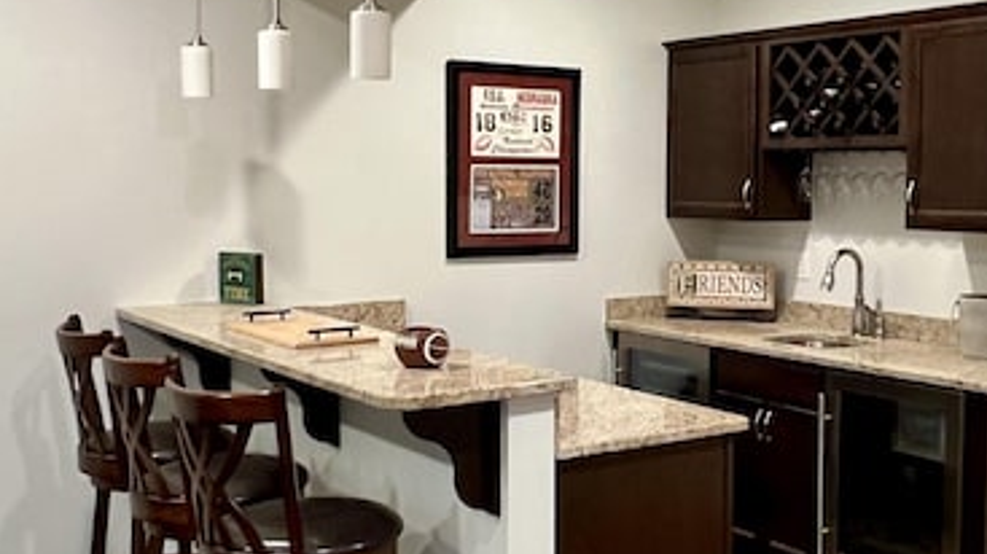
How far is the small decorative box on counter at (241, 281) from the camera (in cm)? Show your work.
Opposite edges: (241, 251), (241, 305)
Actual size ~ 18.4 cm
Size in the image = 305 - 251 = 54 px
Focal length ~ 1230 px
Distance from the camera = focal length * actual size / size in the image = 1230 * 18.4 / 54 = 419.1 cm
